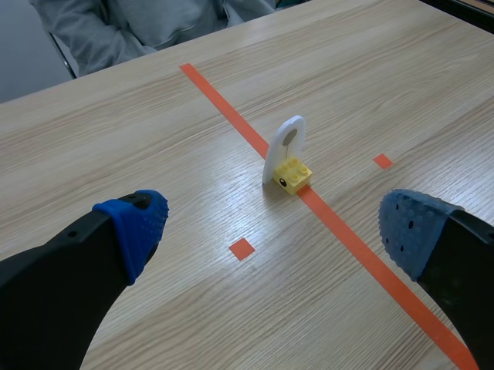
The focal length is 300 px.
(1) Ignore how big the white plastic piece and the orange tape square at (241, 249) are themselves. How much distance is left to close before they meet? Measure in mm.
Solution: roughly 73 millimeters
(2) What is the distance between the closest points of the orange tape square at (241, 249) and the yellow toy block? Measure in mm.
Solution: roughly 75 millimeters
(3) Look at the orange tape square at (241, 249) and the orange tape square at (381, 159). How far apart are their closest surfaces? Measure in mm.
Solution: roughly 197 millimeters
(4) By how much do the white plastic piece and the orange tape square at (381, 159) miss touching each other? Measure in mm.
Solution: roughly 100 millimeters
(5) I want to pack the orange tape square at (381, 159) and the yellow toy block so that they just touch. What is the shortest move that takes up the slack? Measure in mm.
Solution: roughly 96 millimeters
